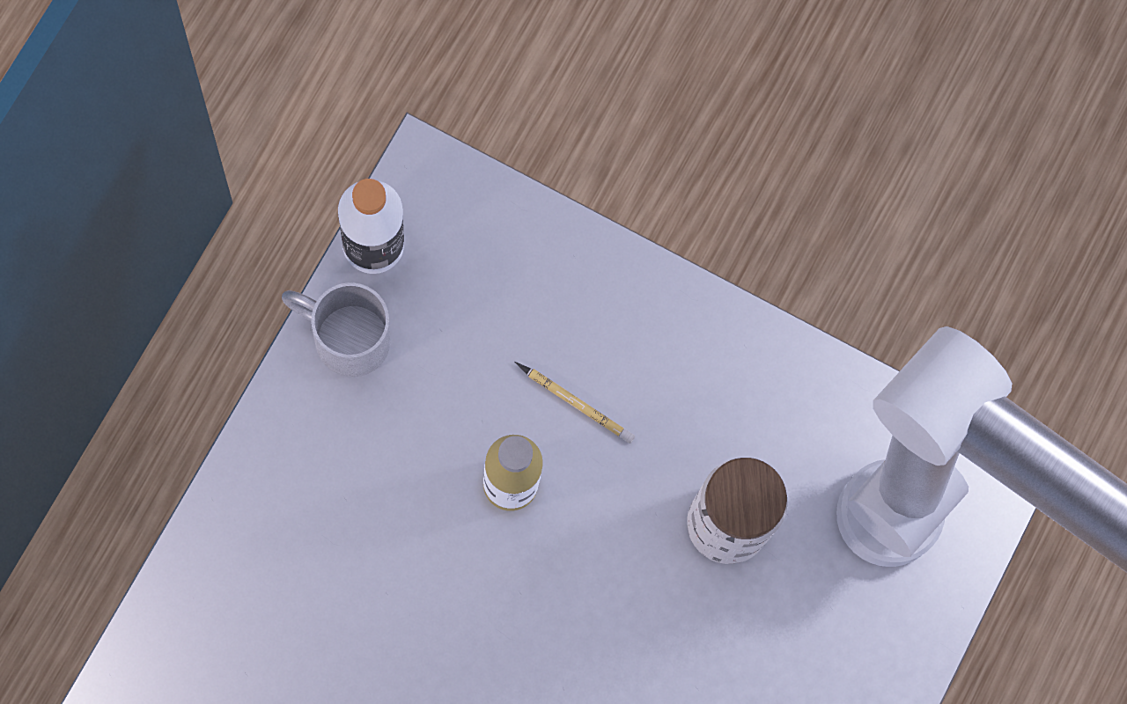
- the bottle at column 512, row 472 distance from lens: 211 cm.
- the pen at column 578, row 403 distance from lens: 225 cm.
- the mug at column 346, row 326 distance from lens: 226 cm.
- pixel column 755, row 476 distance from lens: 211 cm.
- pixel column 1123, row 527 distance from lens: 185 cm.
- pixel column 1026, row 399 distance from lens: 306 cm.
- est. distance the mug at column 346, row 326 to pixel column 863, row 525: 52 cm.
